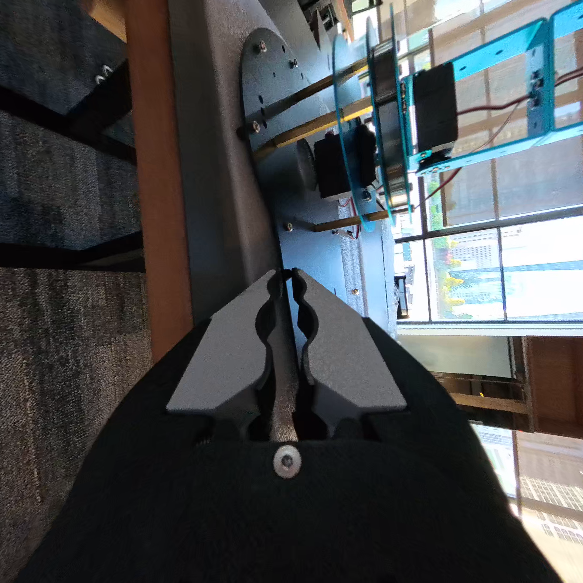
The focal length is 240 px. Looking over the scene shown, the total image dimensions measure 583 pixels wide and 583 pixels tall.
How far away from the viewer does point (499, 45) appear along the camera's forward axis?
0.13 metres

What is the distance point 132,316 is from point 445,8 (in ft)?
15.97

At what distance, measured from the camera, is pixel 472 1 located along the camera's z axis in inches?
114.68

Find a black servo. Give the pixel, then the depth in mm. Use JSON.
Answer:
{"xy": [435, 107], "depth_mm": 131}

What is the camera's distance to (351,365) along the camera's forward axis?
0.08 metres

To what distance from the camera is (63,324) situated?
0.88 meters

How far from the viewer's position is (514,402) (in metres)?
2.69

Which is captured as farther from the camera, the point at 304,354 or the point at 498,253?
the point at 498,253

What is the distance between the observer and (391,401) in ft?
0.21

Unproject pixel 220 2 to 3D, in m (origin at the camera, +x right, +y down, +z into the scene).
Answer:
(-0.037, -0.152, 0.129)

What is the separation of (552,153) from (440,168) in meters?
4.01

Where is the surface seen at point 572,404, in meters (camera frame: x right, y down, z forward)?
(2.835, 1.138, 2.467)

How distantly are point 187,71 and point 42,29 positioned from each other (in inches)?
56.00

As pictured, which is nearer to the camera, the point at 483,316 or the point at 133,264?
the point at 133,264

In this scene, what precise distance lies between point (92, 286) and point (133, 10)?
1.12m

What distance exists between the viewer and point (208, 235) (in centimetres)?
11.3

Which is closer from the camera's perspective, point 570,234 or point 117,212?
point 117,212

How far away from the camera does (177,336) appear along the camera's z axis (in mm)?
106
